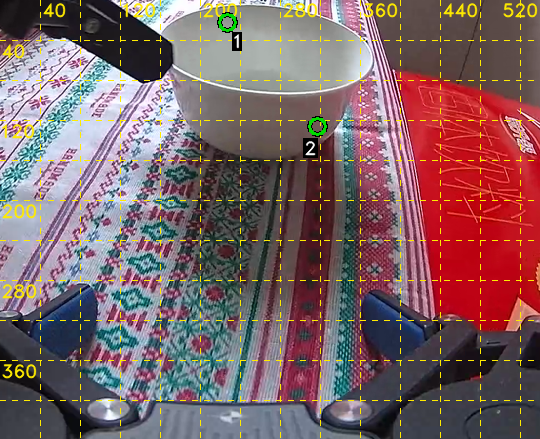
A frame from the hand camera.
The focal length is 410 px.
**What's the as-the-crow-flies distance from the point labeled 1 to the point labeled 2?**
98 millimetres

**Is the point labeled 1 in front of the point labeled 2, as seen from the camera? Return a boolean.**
false

